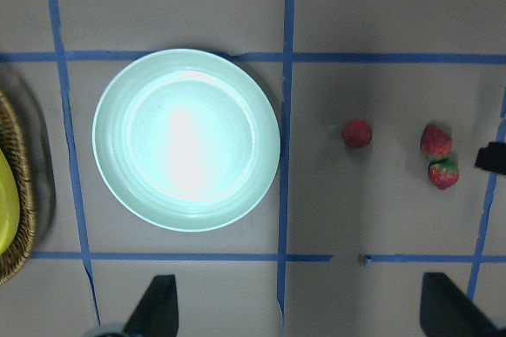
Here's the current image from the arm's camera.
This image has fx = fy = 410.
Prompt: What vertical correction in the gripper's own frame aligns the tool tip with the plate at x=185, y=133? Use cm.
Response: 3.6 centimetres up

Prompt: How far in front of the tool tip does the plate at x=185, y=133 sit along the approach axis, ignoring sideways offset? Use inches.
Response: around 11.5 inches

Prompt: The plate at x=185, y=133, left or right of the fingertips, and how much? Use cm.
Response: 10.8 centimetres left

